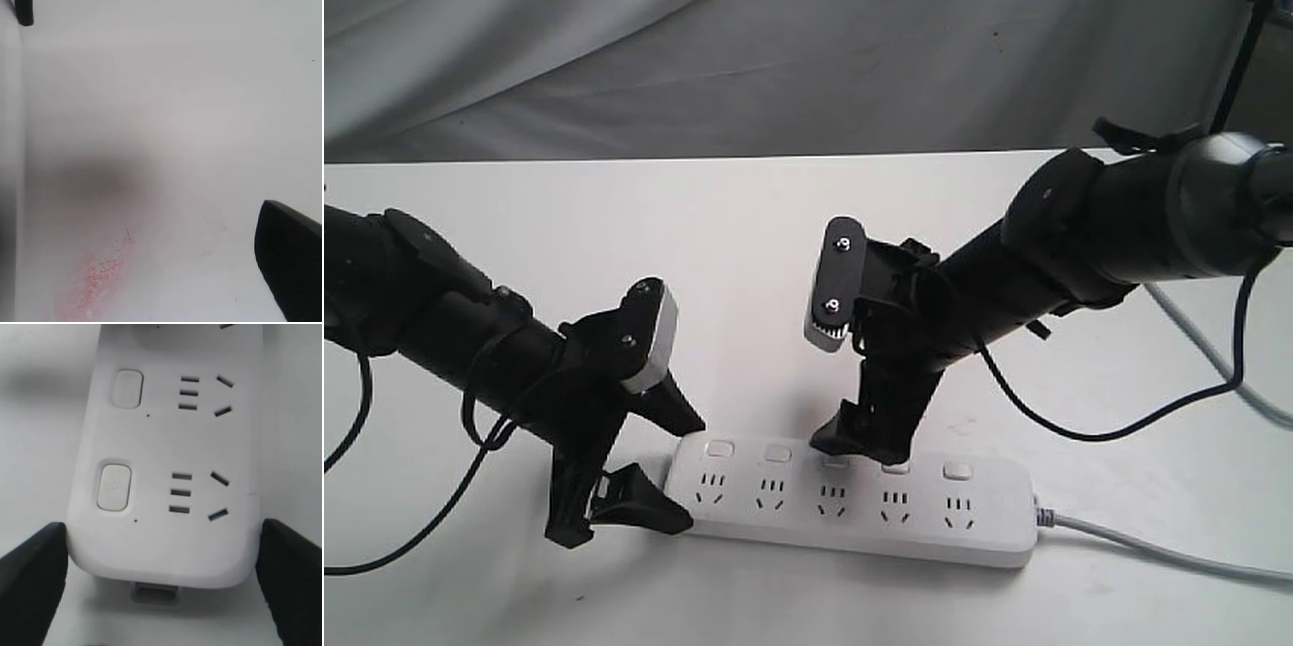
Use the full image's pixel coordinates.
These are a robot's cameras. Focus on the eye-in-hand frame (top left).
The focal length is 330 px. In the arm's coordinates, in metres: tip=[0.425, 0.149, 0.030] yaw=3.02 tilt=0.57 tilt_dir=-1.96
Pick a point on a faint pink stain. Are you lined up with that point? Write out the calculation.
Faint pink stain: pixel (100, 275)
Going straight down, the gripper lands at: (104, 231)
Offset right in the image: about -0.002 m
Offset up in the image: about -0.020 m
Image right, in the arm's axes = (cos(yaw), sin(yaw)) = (cos(3.02), sin(3.02)) = (-0.993, 0.121)
Image up, in the arm's axes = (-sin(yaw), cos(yaw)) = (-0.121, -0.993)
Move = offset right * image right + offset up * image up = -0.002 * (-0.993, 0.121) + (-0.020) * (-0.121, -0.993) = (0.004, 0.020) m
Target = tip + move = (0.425, 0.149) + (0.004, 0.020) = (0.429, 0.169) m
Length of the move = sqrt(0.004^2 + 0.020^2) = 0.02040 m
Lined up (within 0.02 m)? 0.02040 >= 0.02, so no
